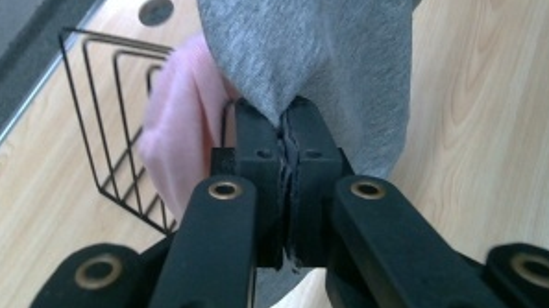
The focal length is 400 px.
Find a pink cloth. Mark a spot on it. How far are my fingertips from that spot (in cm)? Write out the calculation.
Where the fingertips would meet: at (264, 129), depth: about 11.4 cm
Pink cloth: at (193, 94), depth: about 24.1 cm
Forward = object depth - fingertip depth = 24.1 - 11.4 = 12.7 cm
Right of the fingertips: about -3.2 cm
Down from the fingertips: about -1.3 cm
Total distance = sqrt(forward^2 + right^2 + down^2) = sqrt(12.7^2 + (-3.2)^2 + (-1.3)^2) = 13.2 cm
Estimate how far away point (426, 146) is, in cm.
38.6
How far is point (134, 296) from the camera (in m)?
0.054
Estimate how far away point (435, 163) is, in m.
0.377
